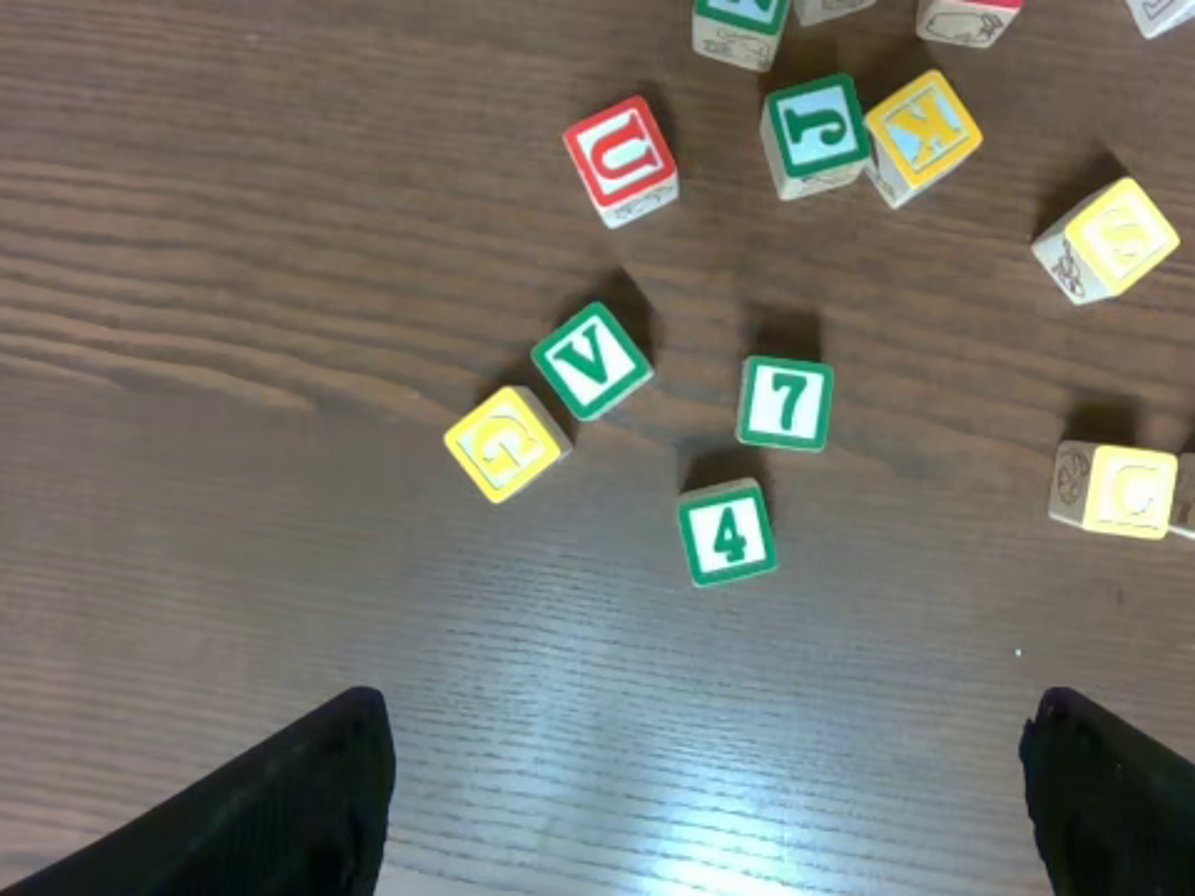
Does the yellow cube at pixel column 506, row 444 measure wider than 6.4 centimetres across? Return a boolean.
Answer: False
